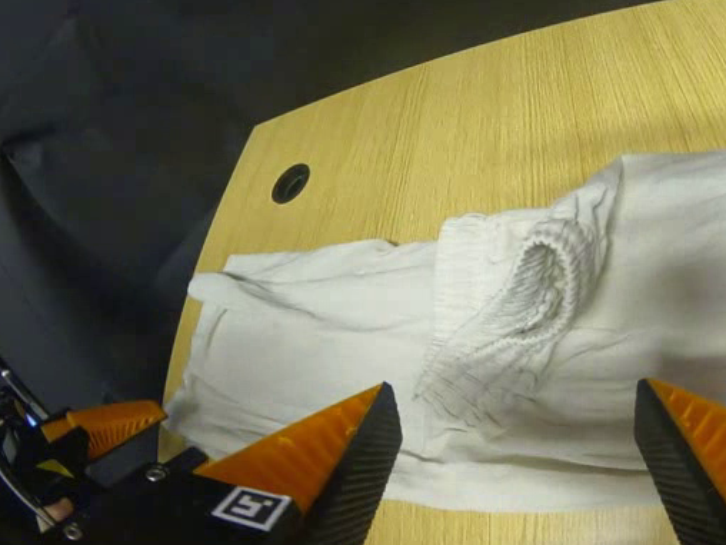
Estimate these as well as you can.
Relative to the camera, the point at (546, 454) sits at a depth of 0.225 m.
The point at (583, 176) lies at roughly 0.309 m from the camera.
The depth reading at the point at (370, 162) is 0.486 m.
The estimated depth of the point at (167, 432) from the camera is 0.513 m.
